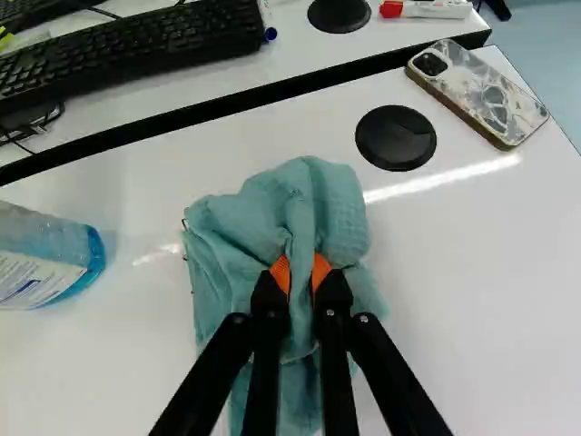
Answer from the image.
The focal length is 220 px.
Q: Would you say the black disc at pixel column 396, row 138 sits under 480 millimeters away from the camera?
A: yep
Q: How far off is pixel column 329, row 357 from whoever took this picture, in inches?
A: 4.0 inches
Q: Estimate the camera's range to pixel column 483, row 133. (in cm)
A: 24.2 centimeters
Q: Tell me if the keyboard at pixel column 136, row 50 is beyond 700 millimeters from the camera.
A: nope
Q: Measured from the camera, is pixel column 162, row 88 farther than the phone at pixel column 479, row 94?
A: yep
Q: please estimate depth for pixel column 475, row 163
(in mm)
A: 236 millimeters
